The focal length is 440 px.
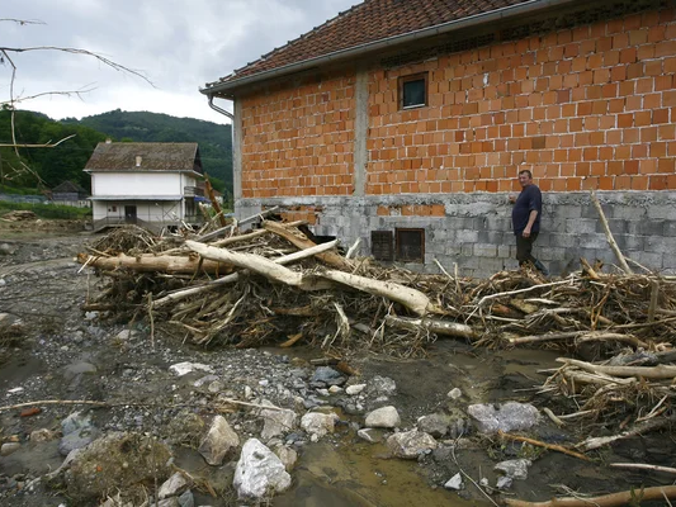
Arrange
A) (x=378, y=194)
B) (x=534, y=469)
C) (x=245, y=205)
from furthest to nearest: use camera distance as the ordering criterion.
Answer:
(x=245, y=205) → (x=378, y=194) → (x=534, y=469)

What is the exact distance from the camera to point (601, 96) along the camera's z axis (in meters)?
5.78

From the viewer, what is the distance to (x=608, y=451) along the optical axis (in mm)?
2901

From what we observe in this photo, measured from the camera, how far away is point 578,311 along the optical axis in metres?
4.59

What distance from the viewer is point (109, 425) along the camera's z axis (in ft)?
12.2

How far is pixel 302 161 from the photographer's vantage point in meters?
9.08

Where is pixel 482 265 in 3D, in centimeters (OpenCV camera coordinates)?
(232, 19, 701)

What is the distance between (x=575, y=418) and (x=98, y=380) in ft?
14.7

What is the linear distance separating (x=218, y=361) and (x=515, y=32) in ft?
20.1

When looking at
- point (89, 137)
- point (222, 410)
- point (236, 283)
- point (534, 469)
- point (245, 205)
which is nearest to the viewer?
point (534, 469)

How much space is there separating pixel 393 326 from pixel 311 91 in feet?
18.4

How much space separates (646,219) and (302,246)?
4.51 metres

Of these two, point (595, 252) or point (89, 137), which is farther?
point (89, 137)

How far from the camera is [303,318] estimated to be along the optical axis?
5.60m

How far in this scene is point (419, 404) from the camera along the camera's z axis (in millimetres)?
3810

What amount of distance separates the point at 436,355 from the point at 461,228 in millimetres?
2923

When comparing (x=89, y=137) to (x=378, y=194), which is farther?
(x=89, y=137)

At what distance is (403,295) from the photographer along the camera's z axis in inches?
208

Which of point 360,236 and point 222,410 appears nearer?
point 222,410

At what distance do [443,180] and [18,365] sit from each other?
21.1 ft

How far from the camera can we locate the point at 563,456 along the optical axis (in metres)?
2.92

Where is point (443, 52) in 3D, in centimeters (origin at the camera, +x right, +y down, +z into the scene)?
(171, -326, 708)

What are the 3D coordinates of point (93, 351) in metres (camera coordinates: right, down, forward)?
(-3.09, 1.24, 5.54)
